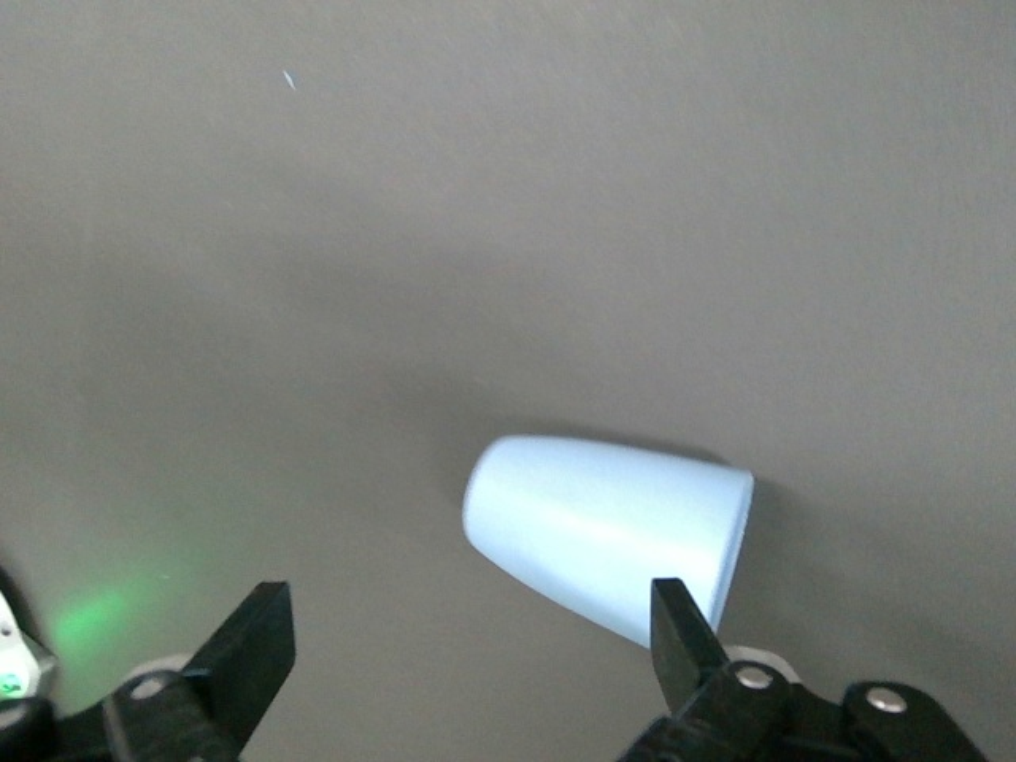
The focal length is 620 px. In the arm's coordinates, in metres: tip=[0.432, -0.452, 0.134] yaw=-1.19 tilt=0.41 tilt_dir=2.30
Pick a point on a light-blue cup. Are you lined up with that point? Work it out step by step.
Light-blue cup: at (611, 532)
Where the gripper would land: (568, 502)
Error right in the image ≈ 0.019 m
Error up in the image ≈ -0.007 m
Image right, in the arm's axes = (cos(yaw), sin(yaw)) = (cos(-1.19), sin(-1.19)) = (0.372, -0.928)
Image up, in the arm's axes = (-sin(yaw), cos(yaw)) = (0.928, 0.372)
Move = error right × image right + error up × image up = 0.019 × (0.372, -0.928) + (-0.007) × (0.928, 0.372) = (0.001, -0.020) m
New position = tip + move = (0.432, -0.452) + (0.001, -0.020) = (0.433, -0.472) m
Distance to move = √(0.001² + (-0.020)²) = 0.02002 m
Lined up (within 0.02 m)? 0.02002 ≥ 0.02, so no
